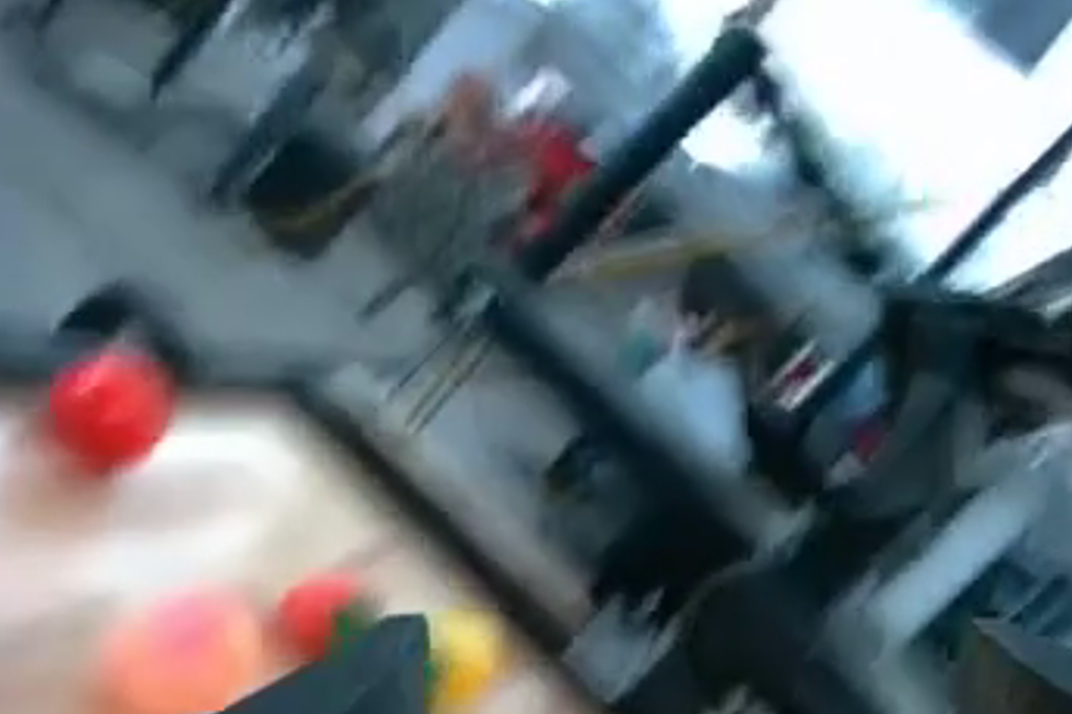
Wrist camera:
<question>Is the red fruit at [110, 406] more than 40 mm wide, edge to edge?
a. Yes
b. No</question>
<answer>a</answer>
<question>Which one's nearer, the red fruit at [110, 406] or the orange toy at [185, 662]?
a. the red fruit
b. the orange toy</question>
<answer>b</answer>
